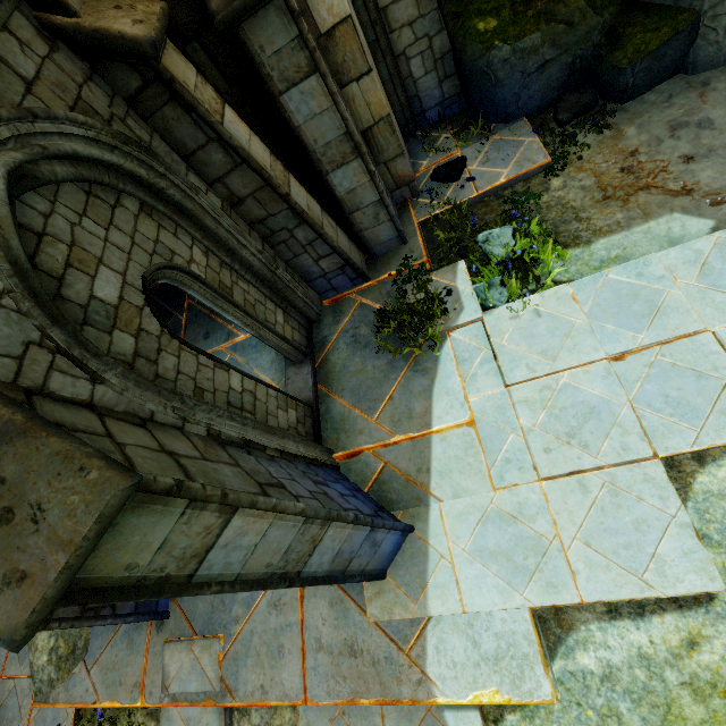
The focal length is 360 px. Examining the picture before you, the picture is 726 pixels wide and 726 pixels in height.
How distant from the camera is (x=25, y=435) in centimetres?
156

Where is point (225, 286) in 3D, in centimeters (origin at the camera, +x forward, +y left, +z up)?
(455, 173, 96)

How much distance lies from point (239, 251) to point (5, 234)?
103 inches

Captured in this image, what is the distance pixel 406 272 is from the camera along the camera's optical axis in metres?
5.96

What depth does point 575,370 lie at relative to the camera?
4312 mm

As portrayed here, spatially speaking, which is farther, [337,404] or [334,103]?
[337,404]

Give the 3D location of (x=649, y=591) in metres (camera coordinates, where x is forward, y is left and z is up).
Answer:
(3.37, -2.66, -2.12)

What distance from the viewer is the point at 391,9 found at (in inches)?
220

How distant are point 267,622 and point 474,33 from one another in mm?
9004

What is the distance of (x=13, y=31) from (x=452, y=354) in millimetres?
5081

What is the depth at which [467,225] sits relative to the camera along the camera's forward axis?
6.00 m

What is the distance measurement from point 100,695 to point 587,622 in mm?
6869

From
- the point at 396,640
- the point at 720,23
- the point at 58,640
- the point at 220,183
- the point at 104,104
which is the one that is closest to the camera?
the point at 104,104

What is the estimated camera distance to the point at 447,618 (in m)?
3.94

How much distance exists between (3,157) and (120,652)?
6.74m

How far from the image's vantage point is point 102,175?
3.31 metres

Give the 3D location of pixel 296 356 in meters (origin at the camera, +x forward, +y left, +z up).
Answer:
(5.85, 1.07, 0.10)

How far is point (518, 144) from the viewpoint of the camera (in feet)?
19.8

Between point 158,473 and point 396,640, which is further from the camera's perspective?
point 396,640

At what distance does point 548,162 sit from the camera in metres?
5.69

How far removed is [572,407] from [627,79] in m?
4.93

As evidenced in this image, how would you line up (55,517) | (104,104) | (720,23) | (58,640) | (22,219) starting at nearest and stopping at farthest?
1. (55,517)
2. (22,219)
3. (104,104)
4. (720,23)
5. (58,640)
